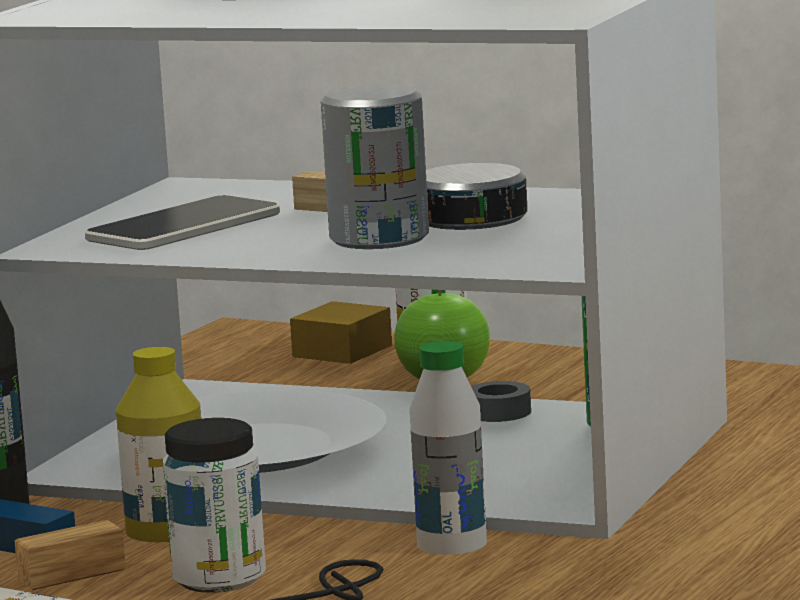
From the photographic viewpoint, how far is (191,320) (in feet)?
15.216

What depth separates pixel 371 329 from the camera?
8.495 feet

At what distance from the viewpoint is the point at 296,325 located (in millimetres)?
2589

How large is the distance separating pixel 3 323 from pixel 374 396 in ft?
1.242

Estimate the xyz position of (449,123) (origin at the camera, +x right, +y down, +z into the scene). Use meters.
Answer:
(0.077, -0.276, 4.658)

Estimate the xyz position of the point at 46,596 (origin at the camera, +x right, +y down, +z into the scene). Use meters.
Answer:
(-0.240, 0.201, 2.019)

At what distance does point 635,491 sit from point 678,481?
0.076 meters

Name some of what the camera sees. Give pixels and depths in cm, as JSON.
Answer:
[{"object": "can", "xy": [375, 166], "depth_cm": 214.9}, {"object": "phone", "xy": [181, 222], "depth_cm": 225.6}]

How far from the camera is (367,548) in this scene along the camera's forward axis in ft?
6.828

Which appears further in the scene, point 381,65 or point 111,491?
point 381,65

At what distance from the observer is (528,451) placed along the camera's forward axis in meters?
2.254

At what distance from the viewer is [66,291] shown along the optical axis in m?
2.318

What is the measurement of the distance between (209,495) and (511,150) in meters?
2.746

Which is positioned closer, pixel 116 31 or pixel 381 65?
pixel 116 31

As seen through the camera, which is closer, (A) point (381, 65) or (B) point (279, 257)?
(B) point (279, 257)

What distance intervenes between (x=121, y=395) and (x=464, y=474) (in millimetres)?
454

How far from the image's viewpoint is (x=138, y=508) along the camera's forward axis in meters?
2.119

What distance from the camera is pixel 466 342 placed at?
245.2cm
